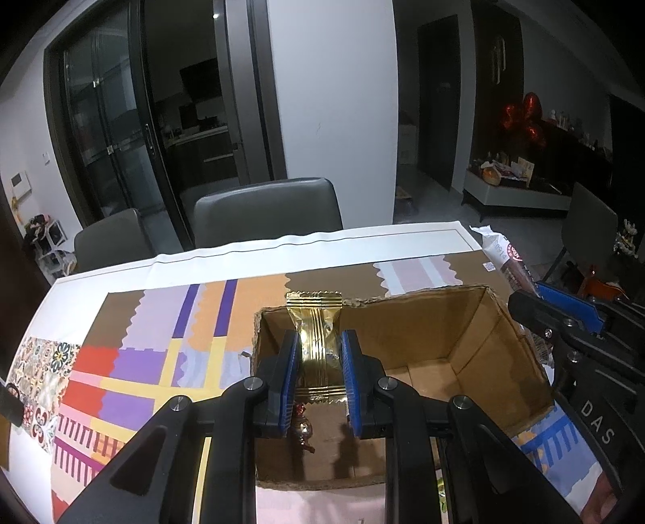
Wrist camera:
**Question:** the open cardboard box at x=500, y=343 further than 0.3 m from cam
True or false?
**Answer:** false

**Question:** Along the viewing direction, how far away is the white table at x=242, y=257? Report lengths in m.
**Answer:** about 0.532 m

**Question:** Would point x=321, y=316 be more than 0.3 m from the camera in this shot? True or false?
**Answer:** false

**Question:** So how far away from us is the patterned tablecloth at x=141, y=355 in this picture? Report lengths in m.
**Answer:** about 0.342 m

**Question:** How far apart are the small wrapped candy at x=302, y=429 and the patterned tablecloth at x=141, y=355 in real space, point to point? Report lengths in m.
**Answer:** about 0.315 m

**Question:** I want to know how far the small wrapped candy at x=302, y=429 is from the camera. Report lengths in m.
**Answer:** about 0.245 m

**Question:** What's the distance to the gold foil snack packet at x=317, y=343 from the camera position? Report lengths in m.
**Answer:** about 0.119 m

